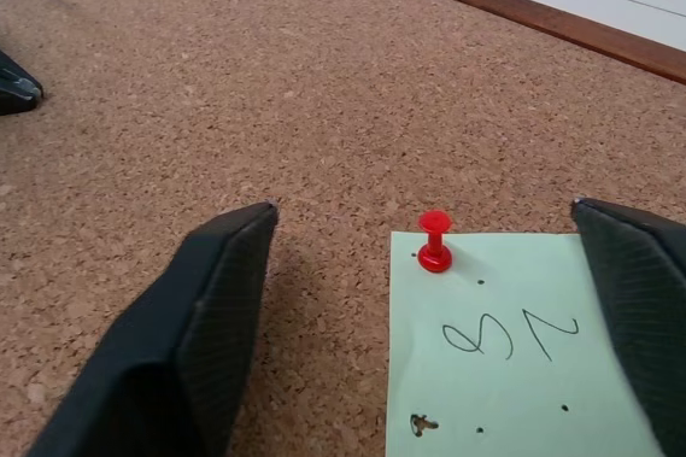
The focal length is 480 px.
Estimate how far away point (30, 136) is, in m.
0.14
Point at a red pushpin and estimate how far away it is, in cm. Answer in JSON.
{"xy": [433, 241], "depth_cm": 10.2}
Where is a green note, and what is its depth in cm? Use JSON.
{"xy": [528, 365], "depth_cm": 8.8}
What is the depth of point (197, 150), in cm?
13.7
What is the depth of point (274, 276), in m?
0.10
